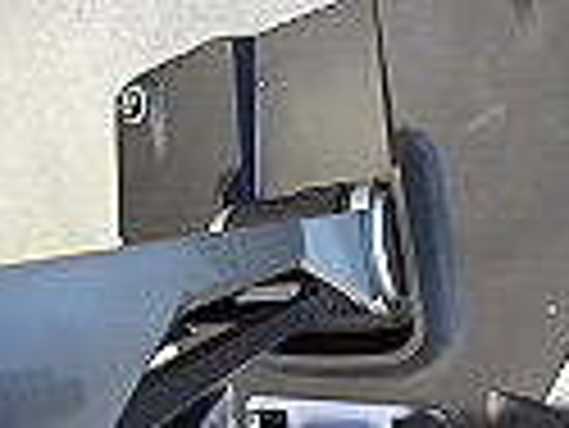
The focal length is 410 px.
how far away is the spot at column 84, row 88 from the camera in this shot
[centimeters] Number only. 106.3
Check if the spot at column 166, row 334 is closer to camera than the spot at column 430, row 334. Yes
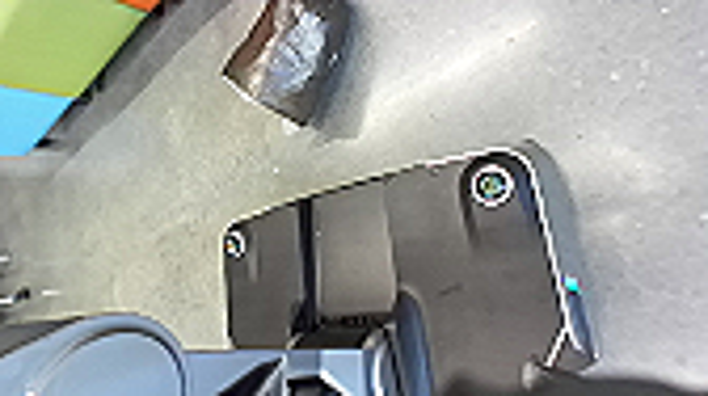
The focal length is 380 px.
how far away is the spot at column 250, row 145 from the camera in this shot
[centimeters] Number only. 118.5
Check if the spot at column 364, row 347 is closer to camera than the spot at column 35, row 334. No
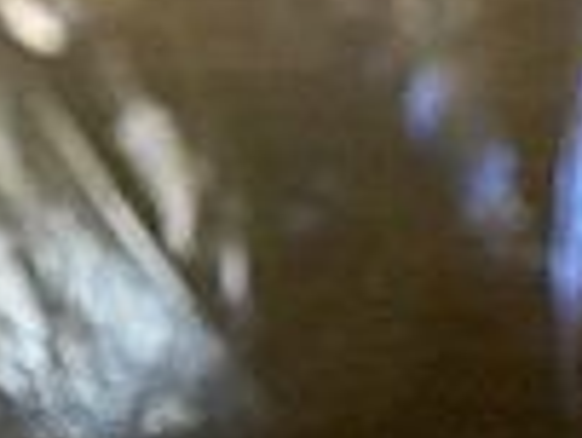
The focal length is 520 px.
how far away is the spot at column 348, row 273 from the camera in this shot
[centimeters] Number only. 8.6
